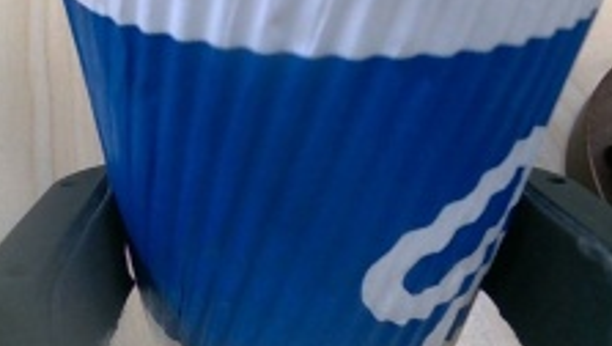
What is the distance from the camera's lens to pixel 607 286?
2.54 inches

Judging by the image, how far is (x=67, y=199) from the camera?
7.4cm

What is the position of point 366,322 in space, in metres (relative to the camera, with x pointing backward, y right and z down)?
(-0.066, 0.006, 0.016)

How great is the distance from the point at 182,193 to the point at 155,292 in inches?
0.90

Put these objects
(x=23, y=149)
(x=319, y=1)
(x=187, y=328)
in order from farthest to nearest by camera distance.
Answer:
1. (x=23, y=149)
2. (x=187, y=328)
3. (x=319, y=1)

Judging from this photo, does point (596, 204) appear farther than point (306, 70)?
Yes

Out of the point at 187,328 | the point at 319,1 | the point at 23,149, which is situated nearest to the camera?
the point at 319,1

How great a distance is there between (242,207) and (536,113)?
2.8cm

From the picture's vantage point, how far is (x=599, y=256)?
0.217 ft

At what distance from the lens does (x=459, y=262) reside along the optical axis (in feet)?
0.21

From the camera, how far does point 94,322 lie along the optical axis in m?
0.07

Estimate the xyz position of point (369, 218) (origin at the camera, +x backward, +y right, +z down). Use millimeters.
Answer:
(-56, 6, 4)

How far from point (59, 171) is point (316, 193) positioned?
0.11 meters

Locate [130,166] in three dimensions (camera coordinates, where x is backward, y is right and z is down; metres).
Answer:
(-0.060, -0.018, -0.001)

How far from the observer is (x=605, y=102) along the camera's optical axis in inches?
6.14

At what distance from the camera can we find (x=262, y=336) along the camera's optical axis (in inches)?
2.67

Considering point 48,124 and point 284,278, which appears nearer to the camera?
point 284,278

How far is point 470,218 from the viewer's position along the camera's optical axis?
2.39 inches

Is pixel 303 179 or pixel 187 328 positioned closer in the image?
pixel 303 179

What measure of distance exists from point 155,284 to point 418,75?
0.04 metres

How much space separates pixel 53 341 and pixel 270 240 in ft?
0.08

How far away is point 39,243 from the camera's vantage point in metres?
0.06

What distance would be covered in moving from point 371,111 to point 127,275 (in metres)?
0.05
